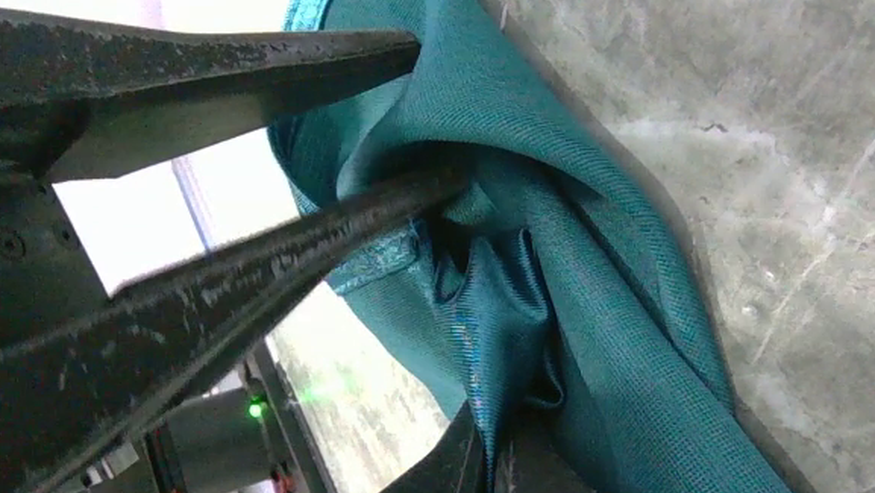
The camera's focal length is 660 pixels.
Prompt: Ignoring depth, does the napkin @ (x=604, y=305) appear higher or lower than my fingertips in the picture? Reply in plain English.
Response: In the picture, the napkin @ (x=604, y=305) appears higher than the fingertips.

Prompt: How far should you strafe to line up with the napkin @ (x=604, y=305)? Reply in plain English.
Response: To be in line with the napkin @ (x=604, y=305), the fingertips should slide 18 mm right.

